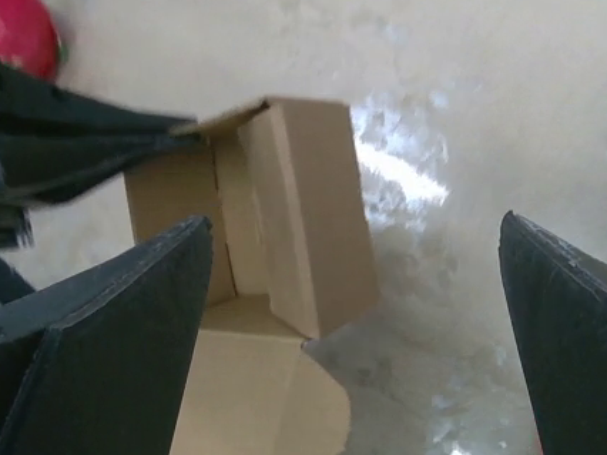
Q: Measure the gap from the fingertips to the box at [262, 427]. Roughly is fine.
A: Close to 5 inches.
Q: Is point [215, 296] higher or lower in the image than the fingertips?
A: In the image, point [215, 296] appears lower than the fingertips.
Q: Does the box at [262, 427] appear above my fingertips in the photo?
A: No.
